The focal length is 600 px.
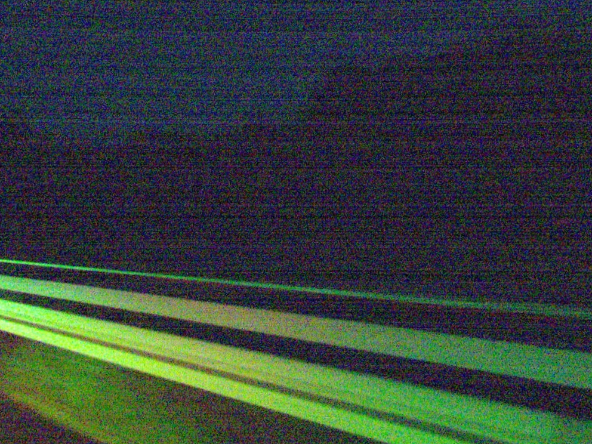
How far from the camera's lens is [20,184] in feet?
200

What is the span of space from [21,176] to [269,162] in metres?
36.5

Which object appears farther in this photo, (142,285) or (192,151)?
(192,151)

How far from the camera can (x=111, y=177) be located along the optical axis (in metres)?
51.6

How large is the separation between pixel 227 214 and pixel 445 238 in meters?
15.5

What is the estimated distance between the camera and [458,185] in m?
29.5

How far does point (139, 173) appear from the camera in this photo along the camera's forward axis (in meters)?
47.7

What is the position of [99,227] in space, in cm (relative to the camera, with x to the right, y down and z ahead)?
(-1636, 41, 4959)

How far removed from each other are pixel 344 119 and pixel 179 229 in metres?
14.5

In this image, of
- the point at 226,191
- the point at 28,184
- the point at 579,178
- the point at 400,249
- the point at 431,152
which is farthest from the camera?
the point at 28,184

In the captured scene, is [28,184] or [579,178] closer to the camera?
[579,178]

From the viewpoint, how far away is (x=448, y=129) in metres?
29.0

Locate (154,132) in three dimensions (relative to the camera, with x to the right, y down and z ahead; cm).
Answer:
(-1194, -736, 5030)

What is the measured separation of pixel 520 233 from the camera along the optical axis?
2667 centimetres

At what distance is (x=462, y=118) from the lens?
98.3 ft

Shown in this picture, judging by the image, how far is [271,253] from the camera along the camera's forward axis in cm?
3066

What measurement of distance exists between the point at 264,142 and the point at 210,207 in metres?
6.03

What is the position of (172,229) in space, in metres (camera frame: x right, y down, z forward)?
(-9.02, 0.53, 43.59)

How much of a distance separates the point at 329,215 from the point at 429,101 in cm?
829

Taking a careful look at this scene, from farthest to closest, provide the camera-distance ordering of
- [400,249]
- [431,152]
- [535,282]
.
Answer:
[431,152] → [400,249] → [535,282]

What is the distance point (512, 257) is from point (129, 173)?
1360 inches

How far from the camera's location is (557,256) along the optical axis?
844 inches
